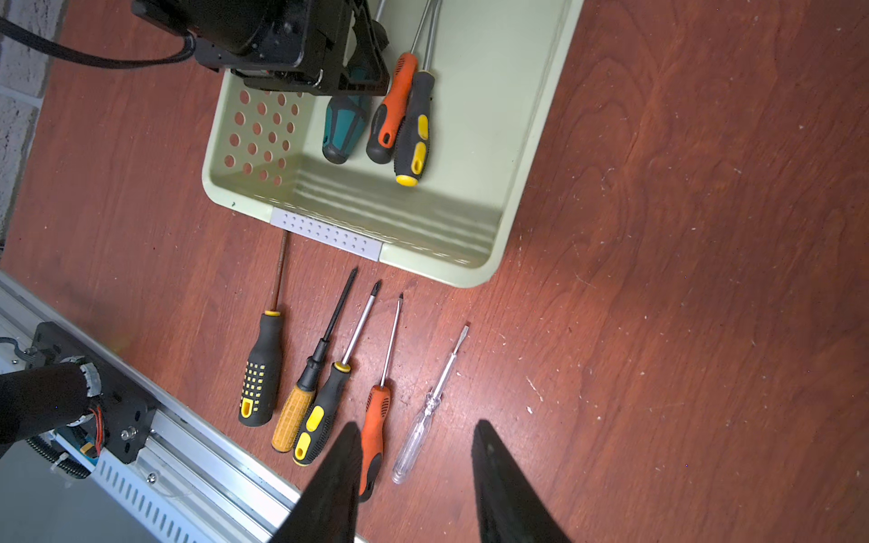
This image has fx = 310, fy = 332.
Query: From the wrist camera's view, toward which side should the orange-and-black-handled screwdriver @ (381, 394) be moved to get in line with the gripper?
Result: Right
Query: Quick check: if the gripper pushes 6.1 centimetres straight ahead, do the fingertips go beyond the orange-and-black-handled screwdriver @ (381, 394)?
Result: No
Query: Please determine whether the pale green bin @ (436, 229) exceeds 26 centimetres in straight-line distance from the gripper's fingertips.
Result: No
Query: If you start at the pale green bin @ (436, 229) and move toward the orange-and-black-handled screwdriver @ (381, 394) in the picture, do you go down or up?
Result: Down
